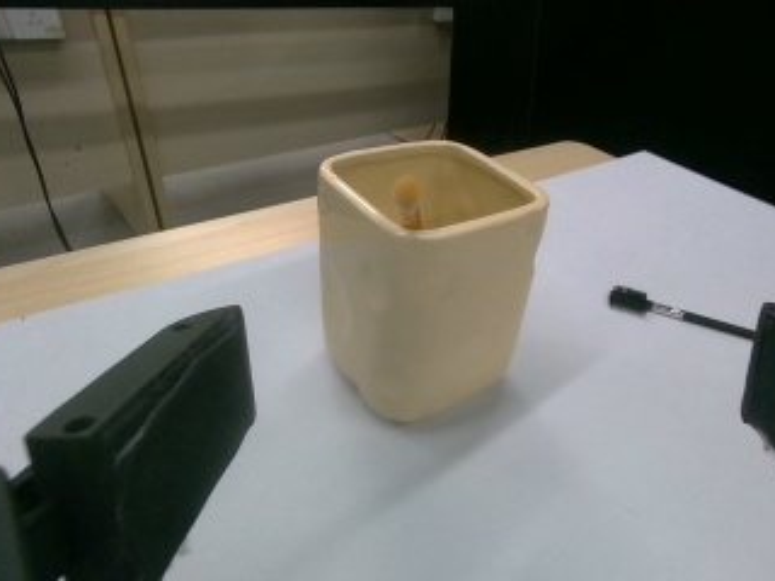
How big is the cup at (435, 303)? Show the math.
True size ≈ 13.2 cm
Edges: (430, 144), (439, 410)
Size in the image = √((439 - 430)² + (410 - 144)²) = 266 px
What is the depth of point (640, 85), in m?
1.202
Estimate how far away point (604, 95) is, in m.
1.287
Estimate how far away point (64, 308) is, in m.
0.297
